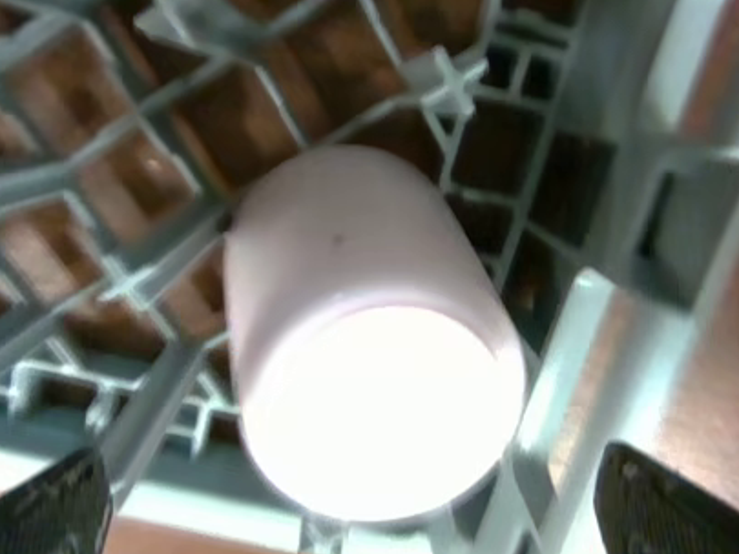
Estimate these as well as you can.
Can you tell how far point (245, 341) is from the camera (cm)? Digits only.
Answer:
11.4
Can you tell how far point (305, 90) is from the camera (cm)? Digits only.
Answer:
19.2
Can you tell how far point (239, 347) is from the camera (cm)? Digits only.
Answer:
11.6
